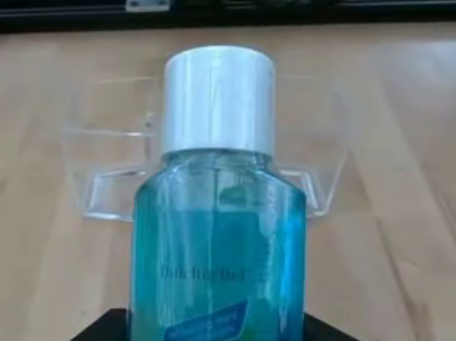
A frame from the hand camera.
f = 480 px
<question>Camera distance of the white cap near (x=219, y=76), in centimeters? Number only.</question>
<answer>8.7</answer>
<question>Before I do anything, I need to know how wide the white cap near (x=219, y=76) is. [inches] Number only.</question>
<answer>0.8</answer>
